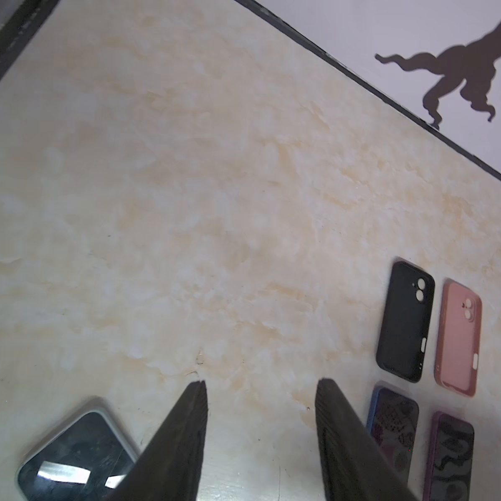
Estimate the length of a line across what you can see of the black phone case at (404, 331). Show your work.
True size ≈ 15.2 cm
Edges: (396, 375), (416, 266)
Size in the image = √((416 − 396)² + (375 − 266)²) = 111 px
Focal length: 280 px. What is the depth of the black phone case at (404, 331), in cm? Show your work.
Distance = focal length × true size / size in the image = 280 × 15.2 / 111 = 38.3 cm
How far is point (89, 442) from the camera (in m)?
0.25
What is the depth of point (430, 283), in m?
0.44
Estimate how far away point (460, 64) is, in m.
0.46
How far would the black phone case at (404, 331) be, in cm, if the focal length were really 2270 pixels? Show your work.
Distance = focal length × true size / size in the image = 2270 × 15.2 / 111 = 310.8 cm
